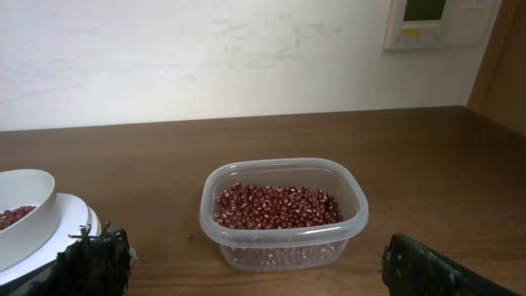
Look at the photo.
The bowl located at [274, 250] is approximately 15.3 centimeters in width.
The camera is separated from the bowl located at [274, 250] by 24.3 centimeters.
